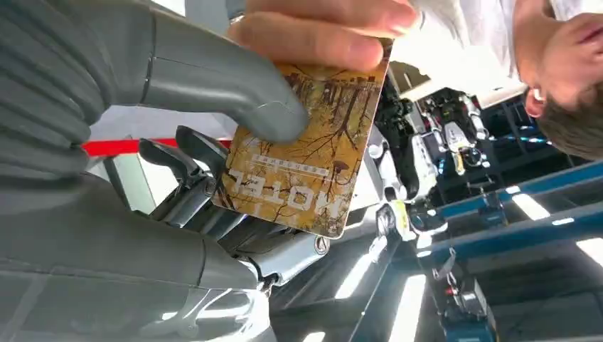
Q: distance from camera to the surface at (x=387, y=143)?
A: 1.78 meters from the camera.
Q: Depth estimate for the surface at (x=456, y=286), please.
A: It's roughly 1.84 meters from the lens.
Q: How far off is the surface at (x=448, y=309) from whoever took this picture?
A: About 1.84 meters.
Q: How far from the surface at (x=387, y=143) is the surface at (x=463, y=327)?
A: Around 1.15 meters.
